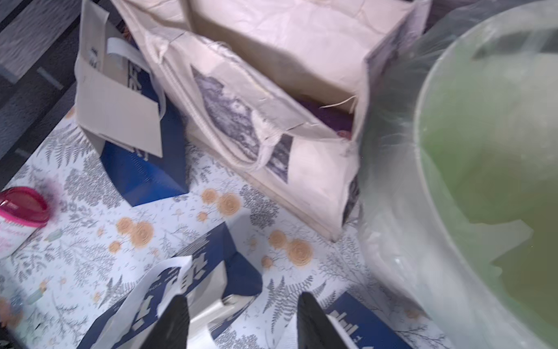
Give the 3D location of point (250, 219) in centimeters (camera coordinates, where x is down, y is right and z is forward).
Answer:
(7.4, -5.4, 49.5)

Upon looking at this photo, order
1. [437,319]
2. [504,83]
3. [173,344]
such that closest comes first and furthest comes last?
[173,344] < [437,319] < [504,83]

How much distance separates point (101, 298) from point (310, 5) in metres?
0.55

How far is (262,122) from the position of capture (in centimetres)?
24.4

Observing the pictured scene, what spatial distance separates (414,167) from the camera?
0.676ft

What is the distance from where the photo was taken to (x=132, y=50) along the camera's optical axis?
0.37 meters

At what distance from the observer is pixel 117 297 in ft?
1.50

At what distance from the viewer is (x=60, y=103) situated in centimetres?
60.2

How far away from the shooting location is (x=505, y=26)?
244 mm

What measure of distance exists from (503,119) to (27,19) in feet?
2.62

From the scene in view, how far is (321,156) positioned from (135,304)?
0.27 m

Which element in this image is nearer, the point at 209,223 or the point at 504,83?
the point at 504,83

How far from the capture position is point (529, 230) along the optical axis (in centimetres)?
38.9

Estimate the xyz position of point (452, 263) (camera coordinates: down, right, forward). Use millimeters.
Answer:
(51, 106, 194)

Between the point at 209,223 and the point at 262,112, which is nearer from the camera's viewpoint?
the point at 262,112

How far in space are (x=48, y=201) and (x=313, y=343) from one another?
660 mm

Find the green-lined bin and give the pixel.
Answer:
[394,202]

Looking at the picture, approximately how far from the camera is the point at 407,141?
21.1cm
